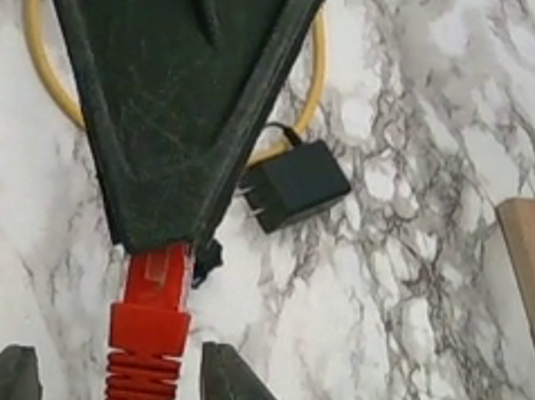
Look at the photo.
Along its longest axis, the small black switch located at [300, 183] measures 0.05 metres.
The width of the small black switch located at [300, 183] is 0.03 metres.
